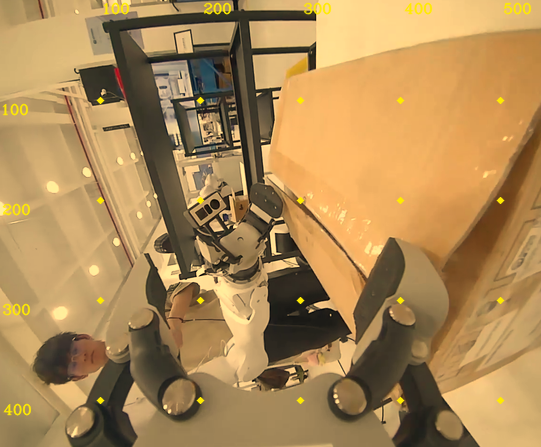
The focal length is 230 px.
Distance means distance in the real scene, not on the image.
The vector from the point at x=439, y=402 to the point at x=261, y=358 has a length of 61.3 cm.
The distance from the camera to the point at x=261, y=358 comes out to 58.7 cm.
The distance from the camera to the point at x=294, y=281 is 100.7 cm.
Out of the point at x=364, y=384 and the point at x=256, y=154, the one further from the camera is the point at x=256, y=154.
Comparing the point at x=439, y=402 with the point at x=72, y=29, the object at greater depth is the point at x=72, y=29.
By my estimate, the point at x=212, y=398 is 6.0 cm from the camera.
